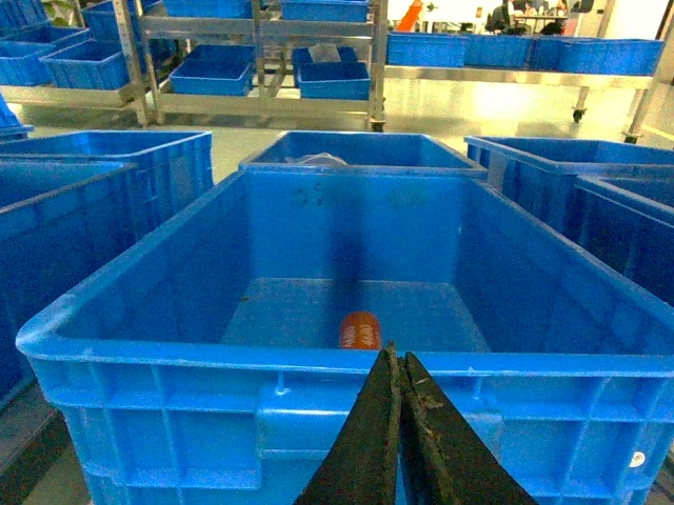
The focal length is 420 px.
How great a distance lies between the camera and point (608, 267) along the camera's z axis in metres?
0.281

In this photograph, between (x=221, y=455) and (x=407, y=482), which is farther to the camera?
(x=221, y=455)

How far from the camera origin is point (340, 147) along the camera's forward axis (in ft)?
3.259

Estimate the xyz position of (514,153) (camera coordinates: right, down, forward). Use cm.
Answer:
(29.1, -18.8, 72.1)

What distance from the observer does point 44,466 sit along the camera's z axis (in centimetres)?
32.1

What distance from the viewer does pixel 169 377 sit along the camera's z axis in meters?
0.179

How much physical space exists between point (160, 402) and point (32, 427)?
0.219 metres

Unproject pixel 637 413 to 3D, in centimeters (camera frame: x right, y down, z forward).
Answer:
(13.1, 6.8, 18.7)

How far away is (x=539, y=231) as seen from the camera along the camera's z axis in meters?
0.354

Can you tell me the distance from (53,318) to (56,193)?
28.9 cm

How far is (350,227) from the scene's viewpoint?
1.908 ft

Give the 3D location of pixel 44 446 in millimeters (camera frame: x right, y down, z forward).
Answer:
(-230, 141, 322)

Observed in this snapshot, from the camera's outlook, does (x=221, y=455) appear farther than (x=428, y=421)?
Yes

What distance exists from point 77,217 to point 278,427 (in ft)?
1.331

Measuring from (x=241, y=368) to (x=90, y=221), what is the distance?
406 mm

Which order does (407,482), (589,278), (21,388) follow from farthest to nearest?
(21,388) → (589,278) → (407,482)

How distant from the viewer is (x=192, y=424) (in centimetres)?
19.2

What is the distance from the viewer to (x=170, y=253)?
0.316 metres

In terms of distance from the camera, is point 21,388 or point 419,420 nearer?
point 419,420

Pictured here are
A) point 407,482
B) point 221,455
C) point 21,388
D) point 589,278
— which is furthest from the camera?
point 21,388

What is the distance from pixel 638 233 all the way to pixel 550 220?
0.565 ft

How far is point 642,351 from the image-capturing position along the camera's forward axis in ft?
0.744

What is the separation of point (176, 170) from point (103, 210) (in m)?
0.301
